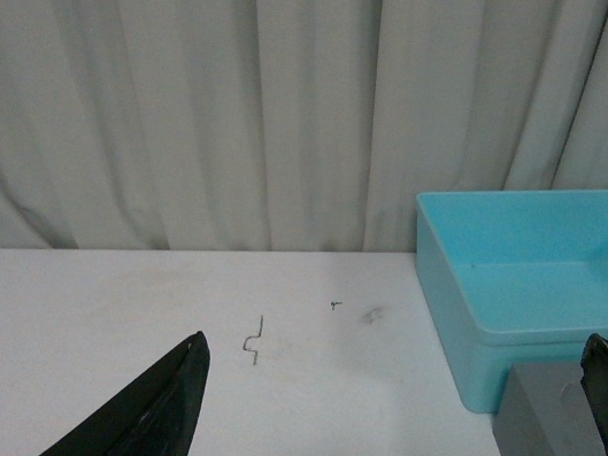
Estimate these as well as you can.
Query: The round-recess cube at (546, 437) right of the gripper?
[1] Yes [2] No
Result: [1] Yes
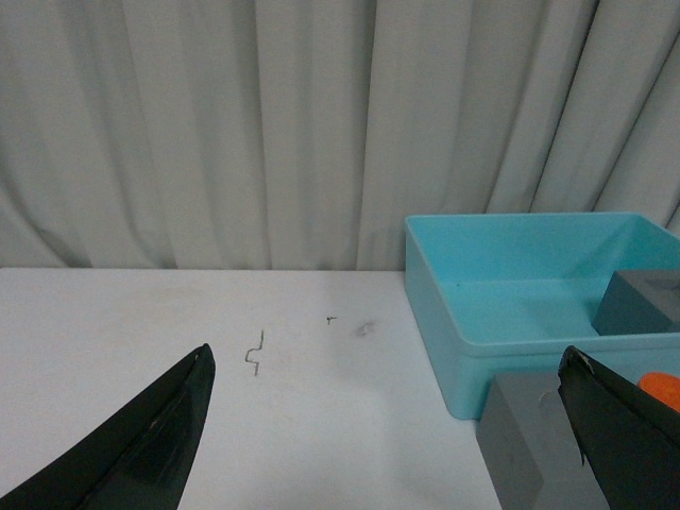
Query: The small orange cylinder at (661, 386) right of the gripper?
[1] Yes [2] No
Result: [1] Yes
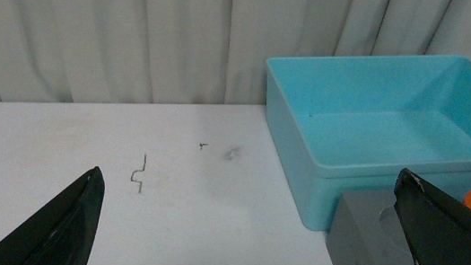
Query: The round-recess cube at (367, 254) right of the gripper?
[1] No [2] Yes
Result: [2] Yes
